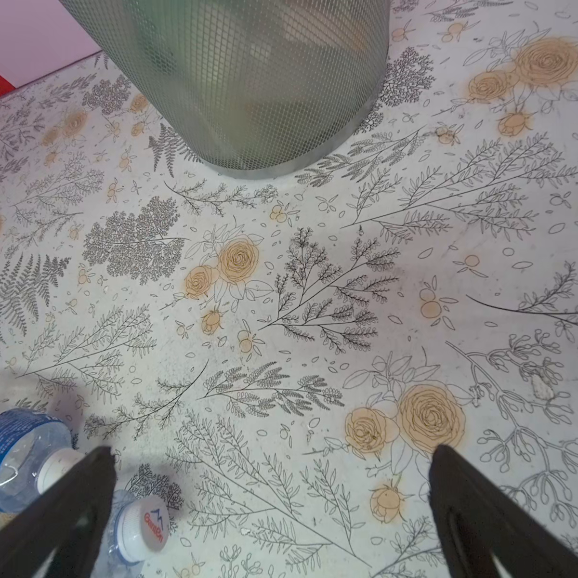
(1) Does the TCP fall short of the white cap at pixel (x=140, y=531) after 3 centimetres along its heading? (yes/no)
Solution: Yes
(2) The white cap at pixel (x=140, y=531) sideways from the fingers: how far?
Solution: Close to 0.084 metres left.
